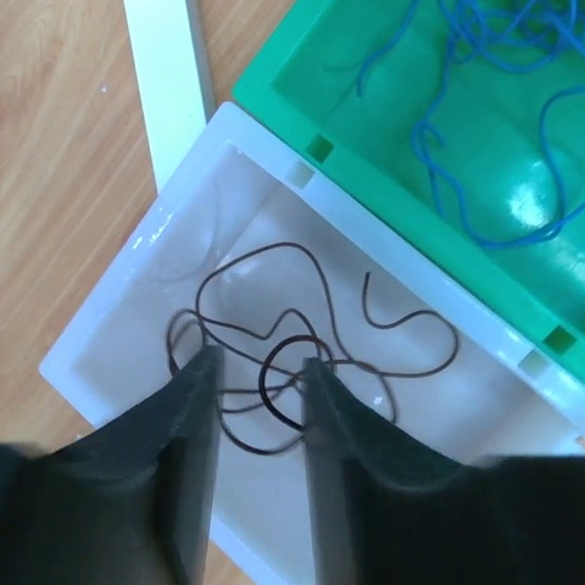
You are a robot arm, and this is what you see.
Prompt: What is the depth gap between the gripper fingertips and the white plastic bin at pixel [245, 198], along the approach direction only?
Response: 88 mm

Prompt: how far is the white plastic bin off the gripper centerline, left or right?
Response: left: 9 mm

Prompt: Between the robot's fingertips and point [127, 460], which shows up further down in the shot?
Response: point [127, 460]

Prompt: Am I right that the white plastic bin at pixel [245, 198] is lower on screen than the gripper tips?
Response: no

